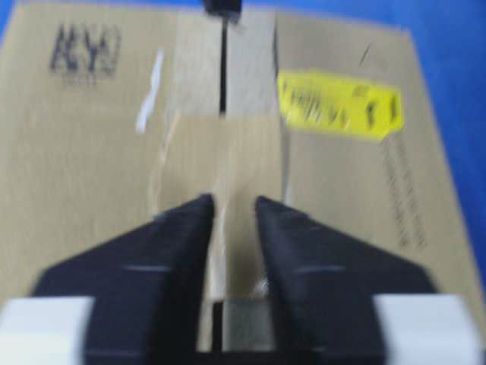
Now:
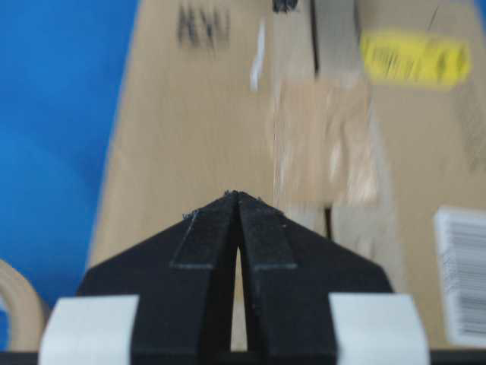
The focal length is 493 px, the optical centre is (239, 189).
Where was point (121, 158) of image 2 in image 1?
out of view
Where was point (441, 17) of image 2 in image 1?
[371, 58]
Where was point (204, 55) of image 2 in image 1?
[82, 91]
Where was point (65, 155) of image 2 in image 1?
out of view
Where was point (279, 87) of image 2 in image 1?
[172, 134]
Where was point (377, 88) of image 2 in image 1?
[293, 140]
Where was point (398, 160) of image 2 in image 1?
hidden
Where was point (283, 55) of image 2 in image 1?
[182, 95]
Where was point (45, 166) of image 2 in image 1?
out of view
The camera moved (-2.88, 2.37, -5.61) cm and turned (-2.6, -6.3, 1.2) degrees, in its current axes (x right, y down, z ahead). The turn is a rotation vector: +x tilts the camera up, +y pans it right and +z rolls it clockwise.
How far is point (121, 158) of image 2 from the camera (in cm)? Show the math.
In image 1: out of view, so can't triangulate
Depth by eye ≈ 25.5 cm
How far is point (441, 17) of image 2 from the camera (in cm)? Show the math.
In image 1: (371, 58)
Lens distortion: small
With the camera's turn undone = (371, 58) rotated by (2.6, 6.3, -1.2) degrees = (430, 25)
Parallax in x = 430 − 441 = -11 px
Pixels from centre = 430 − 239 = 191 px
Depth = (focal length × move right − pixels from centre × move ahead) / parallax = (493 × (-2.88) − 191 × (-5.61)) / (-11) = (-1419.84 − (-1071.51)) / (-11) = -348.33 / (-11) = 31.7 cm
